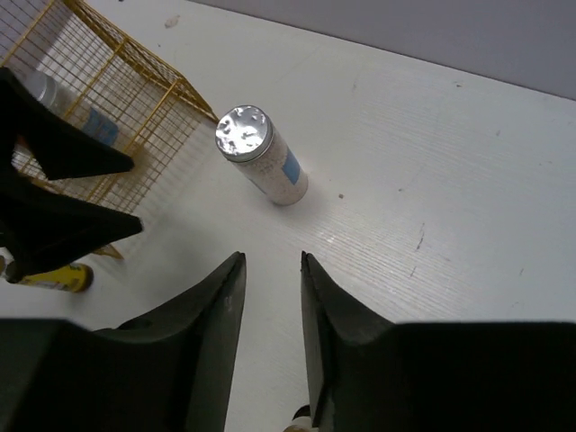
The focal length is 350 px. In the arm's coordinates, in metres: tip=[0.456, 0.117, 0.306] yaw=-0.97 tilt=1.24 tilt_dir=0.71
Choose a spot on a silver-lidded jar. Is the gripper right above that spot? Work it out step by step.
Silver-lidded jar: at (248, 139)
Going straight down, the gripper lands at: (354, 313)
Gap right in the picture ~ -0.075 m
Gap up in the picture ~ 0.151 m
Picture right, in the arm's axes = (cos(yaw), sin(yaw)) = (cos(-0.97), sin(-0.97)) = (0.565, -0.825)
Picture up, in the arm's axes = (-sin(yaw), cos(yaw)) = (0.825, 0.565)
Move = gap right * picture right + gap up * picture up = -0.075 * (0.565, -0.825) + 0.151 * (0.825, 0.565) = (0.082, 0.147) m
New position = tip + move = (0.456, 0.117) + (0.082, 0.147) = (0.538, 0.264) m
Length of the move = sqrt(0.082**2 + 0.147**2) = 0.168 m
Lined up (within 0.02 m)? 0.168 >= 0.02, so no
